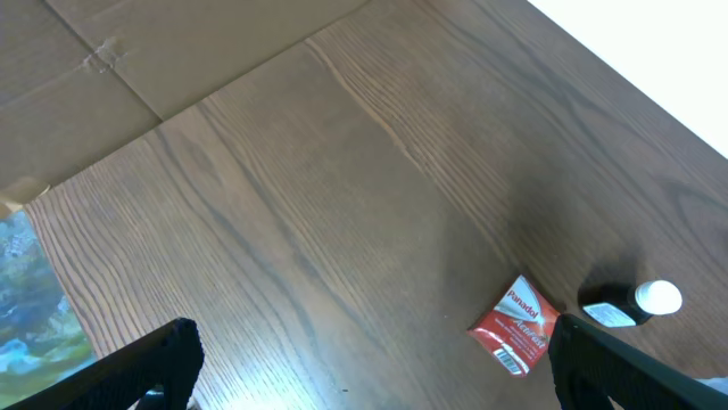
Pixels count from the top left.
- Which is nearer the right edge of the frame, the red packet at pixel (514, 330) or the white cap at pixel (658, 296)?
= the white cap
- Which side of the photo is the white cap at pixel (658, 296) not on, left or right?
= left
